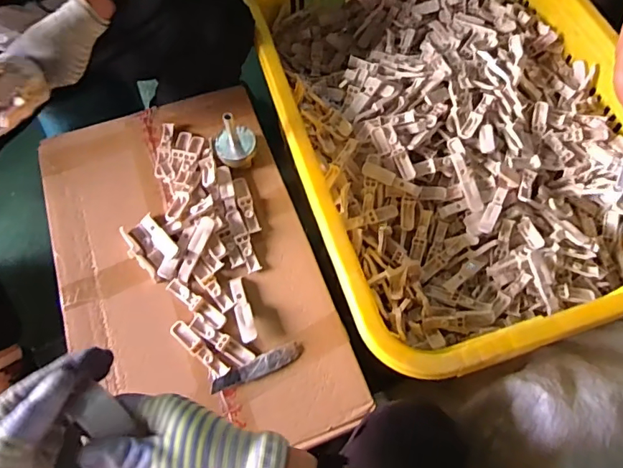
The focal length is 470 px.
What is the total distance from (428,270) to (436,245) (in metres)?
0.060

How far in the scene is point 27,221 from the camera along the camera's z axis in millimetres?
1236

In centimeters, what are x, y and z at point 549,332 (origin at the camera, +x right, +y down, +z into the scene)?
(31.4, 13.0, 62.6)

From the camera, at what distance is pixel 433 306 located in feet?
2.474

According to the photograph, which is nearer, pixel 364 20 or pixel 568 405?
pixel 568 405

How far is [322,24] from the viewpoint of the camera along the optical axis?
1.058m

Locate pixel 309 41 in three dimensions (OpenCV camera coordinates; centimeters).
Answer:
(-0.4, -42.0, 103.4)

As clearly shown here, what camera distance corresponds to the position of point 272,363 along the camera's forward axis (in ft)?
2.125

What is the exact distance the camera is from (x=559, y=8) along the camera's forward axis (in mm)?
965

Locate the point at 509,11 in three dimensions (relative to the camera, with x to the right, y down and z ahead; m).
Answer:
(0.418, -0.469, 0.999)

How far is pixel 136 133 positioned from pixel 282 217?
0.315m

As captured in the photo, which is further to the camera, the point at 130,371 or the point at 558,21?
the point at 558,21

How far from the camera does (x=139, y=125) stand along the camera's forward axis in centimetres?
84.8

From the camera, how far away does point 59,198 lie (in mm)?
774

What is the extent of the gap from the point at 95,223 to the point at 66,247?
5.6cm

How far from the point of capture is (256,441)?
379 millimetres

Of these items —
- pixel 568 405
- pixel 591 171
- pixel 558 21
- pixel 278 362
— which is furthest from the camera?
pixel 558 21

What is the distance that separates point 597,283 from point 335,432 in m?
0.524

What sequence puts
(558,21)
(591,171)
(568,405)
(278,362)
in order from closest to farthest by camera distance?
(278,362) < (568,405) < (591,171) < (558,21)

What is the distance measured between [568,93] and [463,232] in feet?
1.199

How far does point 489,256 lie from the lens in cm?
79.6

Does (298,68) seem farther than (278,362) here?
Yes

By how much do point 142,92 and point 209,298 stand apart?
2.988ft
